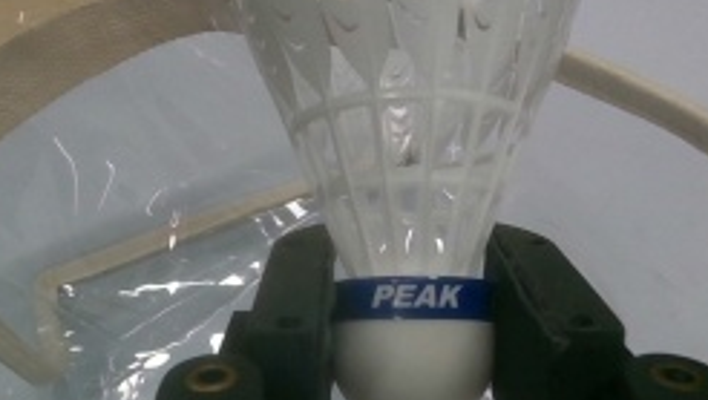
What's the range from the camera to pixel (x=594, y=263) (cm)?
35.0 cm
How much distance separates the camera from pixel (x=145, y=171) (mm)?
330 mm
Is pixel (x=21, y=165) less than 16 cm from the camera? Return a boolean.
False
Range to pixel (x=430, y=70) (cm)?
7.5 cm
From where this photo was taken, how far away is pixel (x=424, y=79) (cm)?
7.5 cm
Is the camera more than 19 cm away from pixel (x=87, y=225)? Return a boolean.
True
